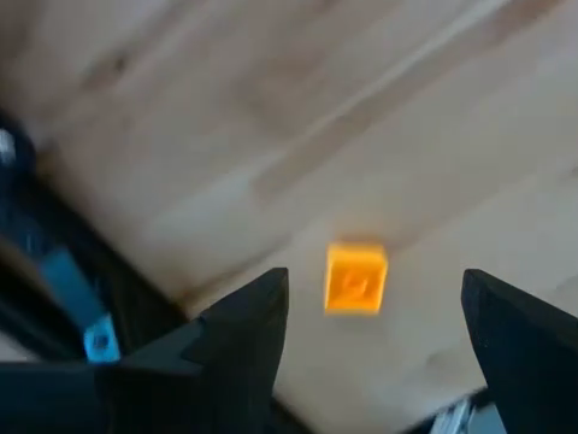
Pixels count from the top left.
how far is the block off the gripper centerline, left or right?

left 6 mm

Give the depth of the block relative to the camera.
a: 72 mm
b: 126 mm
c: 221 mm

c

